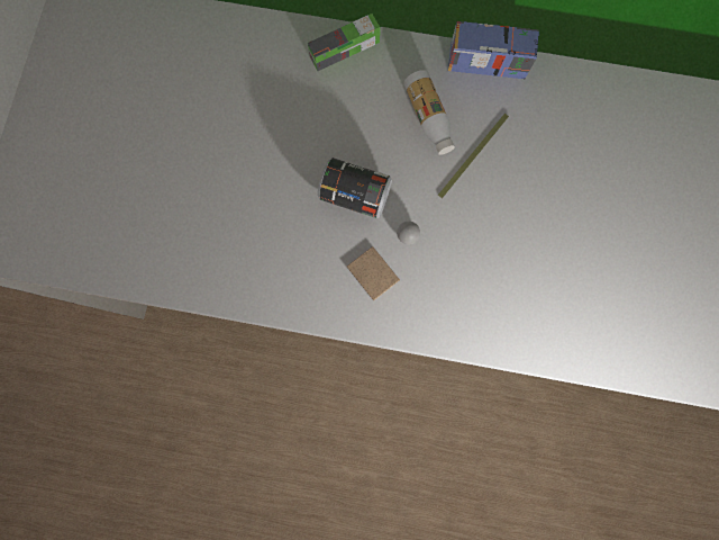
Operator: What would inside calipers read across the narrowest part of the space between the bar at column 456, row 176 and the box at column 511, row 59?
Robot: 73 millimeters
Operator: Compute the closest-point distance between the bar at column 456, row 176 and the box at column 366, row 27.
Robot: 264 millimeters
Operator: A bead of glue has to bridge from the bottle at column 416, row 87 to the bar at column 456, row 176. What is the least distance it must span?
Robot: 31 millimeters
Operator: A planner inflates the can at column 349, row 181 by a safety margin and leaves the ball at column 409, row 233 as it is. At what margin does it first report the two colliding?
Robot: 35 millimeters
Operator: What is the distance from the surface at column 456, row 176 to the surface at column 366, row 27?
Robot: 308 millimeters
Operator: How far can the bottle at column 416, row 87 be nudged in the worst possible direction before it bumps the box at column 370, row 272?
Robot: 198 millimeters
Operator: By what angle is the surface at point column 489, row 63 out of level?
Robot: 90°
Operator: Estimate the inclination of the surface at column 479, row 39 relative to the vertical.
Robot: 90°
